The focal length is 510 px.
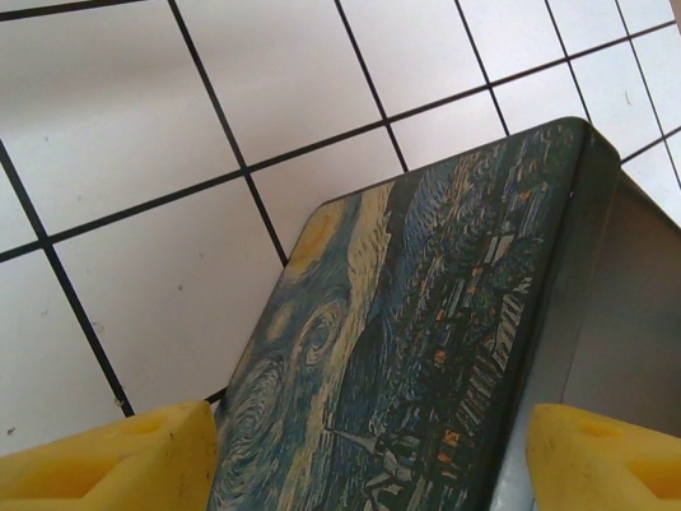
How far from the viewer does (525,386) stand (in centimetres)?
11.3

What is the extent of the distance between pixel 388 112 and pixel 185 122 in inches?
5.01

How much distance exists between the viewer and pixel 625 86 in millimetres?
440

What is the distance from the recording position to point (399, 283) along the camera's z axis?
17.6cm

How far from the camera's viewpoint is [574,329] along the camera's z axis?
121 millimetres

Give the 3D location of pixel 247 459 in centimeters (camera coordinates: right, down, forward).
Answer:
(-3.6, 7.9, 20.0)

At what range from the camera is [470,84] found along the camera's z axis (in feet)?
1.161

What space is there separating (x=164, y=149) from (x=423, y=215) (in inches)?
5.62

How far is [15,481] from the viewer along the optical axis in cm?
6.7

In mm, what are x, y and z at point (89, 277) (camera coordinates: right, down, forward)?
(-115, 10, 236)

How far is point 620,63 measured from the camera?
441 millimetres

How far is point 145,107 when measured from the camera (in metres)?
0.253

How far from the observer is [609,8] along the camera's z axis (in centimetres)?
44.0

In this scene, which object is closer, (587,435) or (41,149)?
(587,435)

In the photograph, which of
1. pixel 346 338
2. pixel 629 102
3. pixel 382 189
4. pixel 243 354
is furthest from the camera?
pixel 629 102

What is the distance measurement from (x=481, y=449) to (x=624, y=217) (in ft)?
0.258

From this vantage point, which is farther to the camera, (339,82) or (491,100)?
(491,100)

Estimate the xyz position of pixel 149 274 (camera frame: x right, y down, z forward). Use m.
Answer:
(-0.092, 0.009, 0.248)

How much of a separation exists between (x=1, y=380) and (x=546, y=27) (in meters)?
0.431

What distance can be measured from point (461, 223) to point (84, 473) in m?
0.125

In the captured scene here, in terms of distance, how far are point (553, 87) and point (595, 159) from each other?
11.88 inches

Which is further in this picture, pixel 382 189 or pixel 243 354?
pixel 243 354

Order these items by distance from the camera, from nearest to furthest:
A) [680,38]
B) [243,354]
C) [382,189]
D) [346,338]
[346,338], [382,189], [243,354], [680,38]
